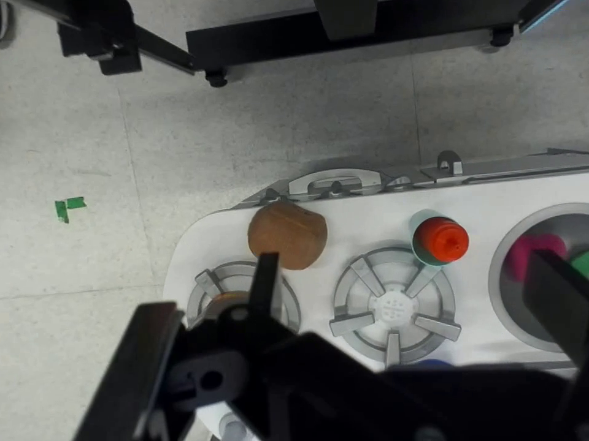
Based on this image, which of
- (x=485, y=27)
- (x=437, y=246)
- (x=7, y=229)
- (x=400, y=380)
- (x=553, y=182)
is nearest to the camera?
(x=400, y=380)

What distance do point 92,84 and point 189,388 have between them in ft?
3.32

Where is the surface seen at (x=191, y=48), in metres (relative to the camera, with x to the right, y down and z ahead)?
(-0.189, -0.319, 0.846)

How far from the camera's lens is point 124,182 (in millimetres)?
1014

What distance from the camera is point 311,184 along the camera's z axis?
0.58 m

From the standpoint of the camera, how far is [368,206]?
1.592ft

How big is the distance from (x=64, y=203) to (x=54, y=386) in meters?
0.46

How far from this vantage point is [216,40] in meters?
0.84

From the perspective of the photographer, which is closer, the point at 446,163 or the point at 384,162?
the point at 446,163

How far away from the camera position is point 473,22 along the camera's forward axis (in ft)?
2.51

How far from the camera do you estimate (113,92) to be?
0.98m

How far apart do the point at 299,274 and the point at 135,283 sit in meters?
0.66

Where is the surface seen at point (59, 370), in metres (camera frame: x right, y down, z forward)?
(-0.564, 0.362, 1.127)

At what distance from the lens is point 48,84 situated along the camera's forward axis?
3.280ft

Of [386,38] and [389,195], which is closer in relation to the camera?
[389,195]

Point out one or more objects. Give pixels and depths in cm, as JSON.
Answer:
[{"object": "white worktop", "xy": [361, 220], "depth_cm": 48.9}, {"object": "grey burner", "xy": [394, 309], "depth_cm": 48.9}]

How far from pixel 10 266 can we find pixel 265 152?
660 millimetres

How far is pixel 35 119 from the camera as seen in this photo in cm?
101.8
